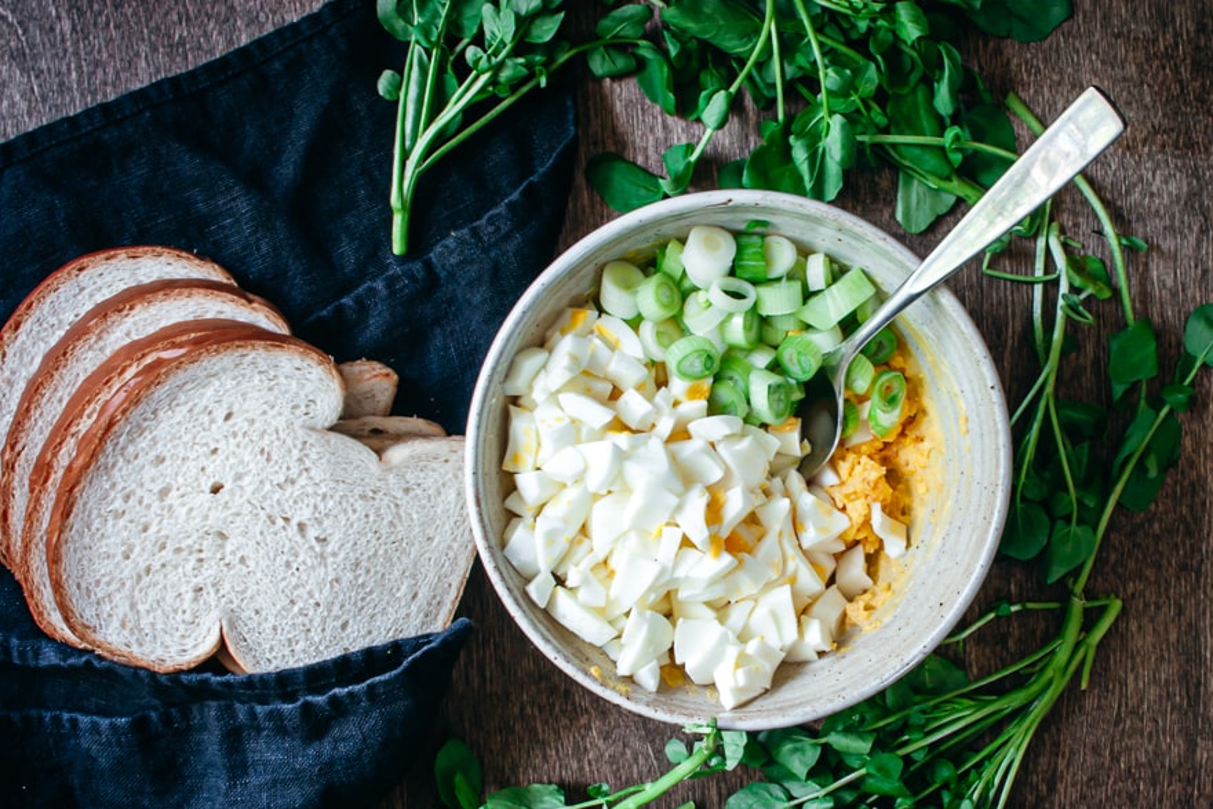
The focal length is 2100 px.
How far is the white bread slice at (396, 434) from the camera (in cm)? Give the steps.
Opposite edges: (334, 432), (445, 432)
True span ≈ 3.3 cm
Span in pixels = 445 - 334 = 111 px
Distance = focal length * true span / span in pixels = 2100 * 3.3 / 111 = 62.4 cm
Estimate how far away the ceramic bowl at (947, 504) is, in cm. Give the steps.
Opposite edges: (465, 460), (1011, 460)
True span ≈ 15.1 cm
Span in pixels = 1011 - 465 = 546 px
Distance = focal length * true span / span in pixels = 2100 * 15.1 / 546 = 58.1 cm
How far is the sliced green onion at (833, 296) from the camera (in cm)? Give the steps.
Opposite edges: (806, 324), (867, 276)
True span ≈ 2.2 cm
Span in pixels = sqrt((867 - 806)^2 + (324 - 276)^2) = 78 px
Distance = focal length * true span / span in pixels = 2100 * 2.2 / 78 = 59.2 cm
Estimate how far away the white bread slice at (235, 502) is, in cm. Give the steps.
Opposite edges: (48, 521), (469, 521)
True span ≈ 12.3 cm
Span in pixels = 469 - 48 = 421 px
Distance = focal length * true span / span in pixels = 2100 * 12.3 / 421 = 61.4 cm
